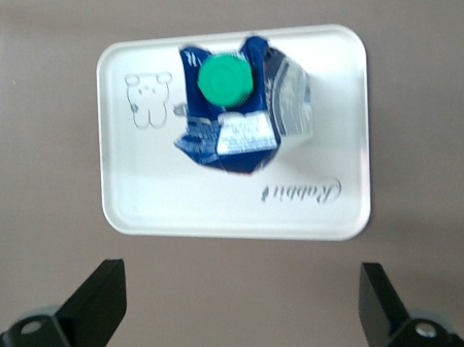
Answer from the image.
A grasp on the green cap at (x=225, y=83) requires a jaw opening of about three centimetres.
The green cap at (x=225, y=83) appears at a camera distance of twenty-four centimetres.
